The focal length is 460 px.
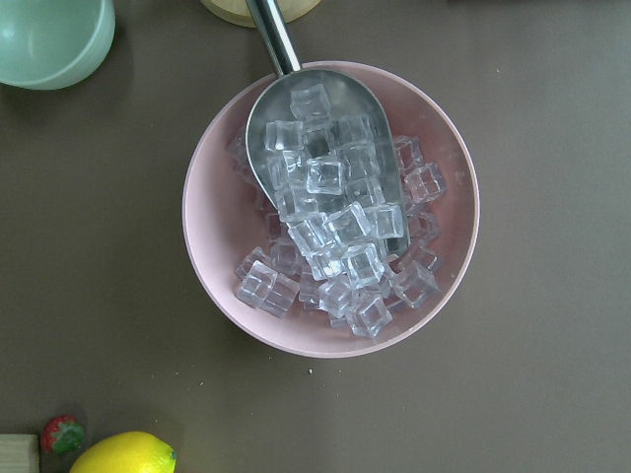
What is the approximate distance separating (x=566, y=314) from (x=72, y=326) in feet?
1.42

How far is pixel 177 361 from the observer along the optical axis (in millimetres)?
408

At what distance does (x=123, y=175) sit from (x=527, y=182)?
1.176 ft

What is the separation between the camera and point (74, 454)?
1.352ft

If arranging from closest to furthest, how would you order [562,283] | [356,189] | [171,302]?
[356,189], [562,283], [171,302]

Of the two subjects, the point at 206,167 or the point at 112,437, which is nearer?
the point at 206,167

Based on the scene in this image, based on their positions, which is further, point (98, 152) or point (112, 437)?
point (98, 152)

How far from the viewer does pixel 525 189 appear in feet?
1.26

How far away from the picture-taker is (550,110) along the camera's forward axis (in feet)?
1.26

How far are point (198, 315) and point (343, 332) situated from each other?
0.484 feet

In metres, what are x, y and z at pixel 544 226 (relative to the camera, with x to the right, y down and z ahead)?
(0.191, -0.007, 0.381)

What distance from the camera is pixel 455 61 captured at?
0.40 meters

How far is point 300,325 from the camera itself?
1.116ft

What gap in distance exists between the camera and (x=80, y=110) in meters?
0.43

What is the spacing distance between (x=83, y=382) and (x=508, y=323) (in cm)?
38.0

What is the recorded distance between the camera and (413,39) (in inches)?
15.74

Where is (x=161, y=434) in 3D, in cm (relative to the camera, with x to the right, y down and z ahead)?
(-13.9, 17.8, 40.6)

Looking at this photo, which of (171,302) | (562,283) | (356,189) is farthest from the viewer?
(171,302)

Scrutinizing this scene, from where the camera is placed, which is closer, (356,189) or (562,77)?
(356,189)

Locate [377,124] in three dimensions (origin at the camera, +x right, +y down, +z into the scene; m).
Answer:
(0.040, -0.073, 0.301)

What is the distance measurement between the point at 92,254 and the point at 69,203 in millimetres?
53

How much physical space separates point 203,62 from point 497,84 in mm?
262

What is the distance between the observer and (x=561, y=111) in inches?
15.12
